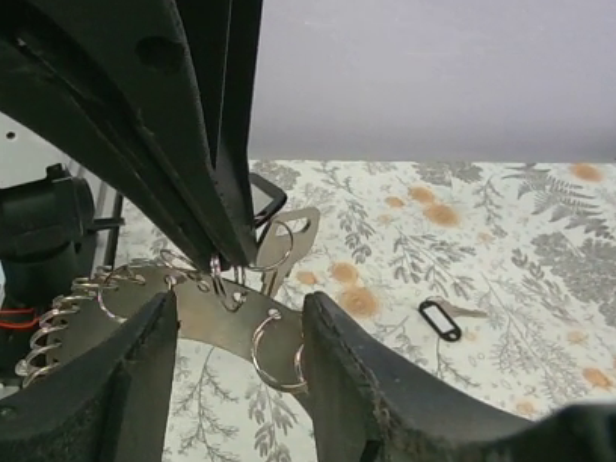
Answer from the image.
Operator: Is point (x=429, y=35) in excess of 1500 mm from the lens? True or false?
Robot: False.
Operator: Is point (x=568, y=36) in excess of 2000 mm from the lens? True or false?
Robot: False.
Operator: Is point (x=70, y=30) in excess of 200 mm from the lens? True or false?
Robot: False.
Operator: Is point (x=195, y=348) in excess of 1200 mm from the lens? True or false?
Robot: False.
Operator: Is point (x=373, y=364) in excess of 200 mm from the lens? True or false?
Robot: False.
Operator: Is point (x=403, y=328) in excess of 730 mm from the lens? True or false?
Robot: False.
